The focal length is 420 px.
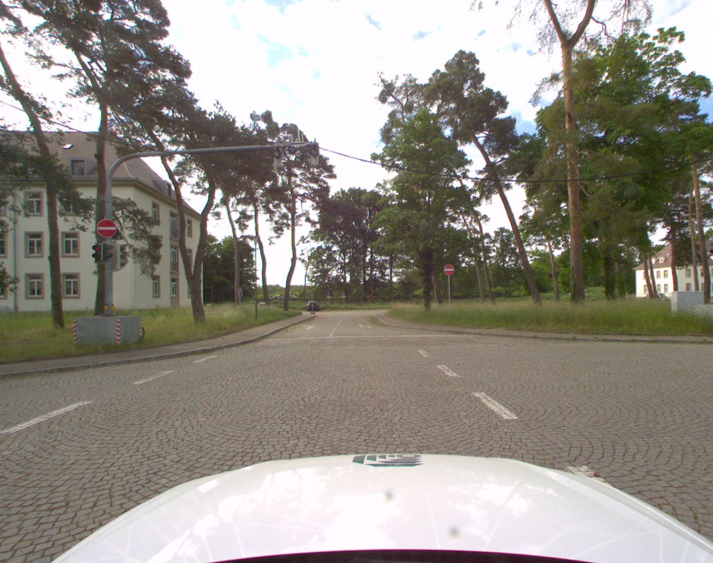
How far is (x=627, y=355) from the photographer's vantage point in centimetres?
1019

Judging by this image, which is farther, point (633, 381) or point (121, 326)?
point (121, 326)

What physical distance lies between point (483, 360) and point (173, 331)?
45.3ft

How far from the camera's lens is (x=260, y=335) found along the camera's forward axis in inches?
734

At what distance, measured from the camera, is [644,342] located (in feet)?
43.3

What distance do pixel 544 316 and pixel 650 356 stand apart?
27.1ft

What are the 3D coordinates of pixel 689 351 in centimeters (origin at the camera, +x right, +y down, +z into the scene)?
(892, 185, 1060)

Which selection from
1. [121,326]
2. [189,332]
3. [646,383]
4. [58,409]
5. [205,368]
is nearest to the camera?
[58,409]

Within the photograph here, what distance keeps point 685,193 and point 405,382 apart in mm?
59303

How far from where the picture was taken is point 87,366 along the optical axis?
11.2 m

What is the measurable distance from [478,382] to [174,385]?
5579 millimetres

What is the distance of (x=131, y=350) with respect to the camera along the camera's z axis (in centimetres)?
1377

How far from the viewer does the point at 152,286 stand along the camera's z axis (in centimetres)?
4090

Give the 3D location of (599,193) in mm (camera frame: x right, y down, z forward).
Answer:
(10428, -3704, 17402)

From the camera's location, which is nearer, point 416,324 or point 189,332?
point 189,332

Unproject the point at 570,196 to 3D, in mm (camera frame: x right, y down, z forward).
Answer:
(10976, -4276, 20888)

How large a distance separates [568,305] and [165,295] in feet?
126

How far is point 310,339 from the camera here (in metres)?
16.6

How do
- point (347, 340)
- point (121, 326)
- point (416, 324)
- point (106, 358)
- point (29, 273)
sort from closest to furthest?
point (106, 358) < point (121, 326) < point (347, 340) < point (416, 324) < point (29, 273)

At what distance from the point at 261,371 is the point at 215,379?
3.42 ft

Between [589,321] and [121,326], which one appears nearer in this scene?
[121,326]

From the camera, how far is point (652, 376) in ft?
24.2

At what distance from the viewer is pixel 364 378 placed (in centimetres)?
797
